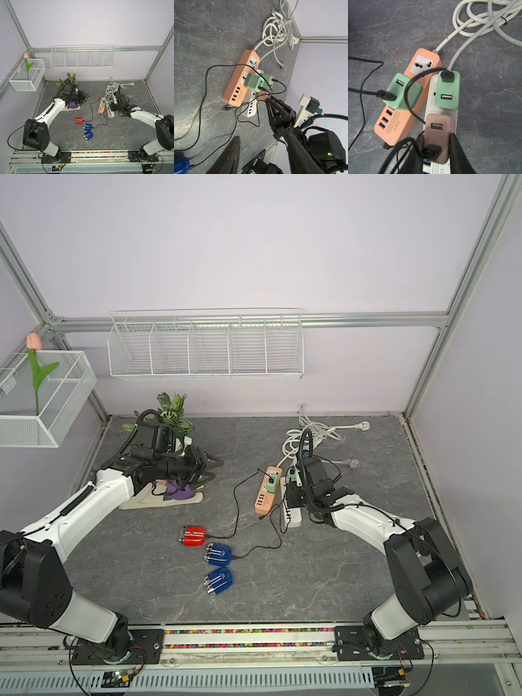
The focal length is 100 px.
finger-to-pink adapter at <437, 130> gap	1.6 cm.
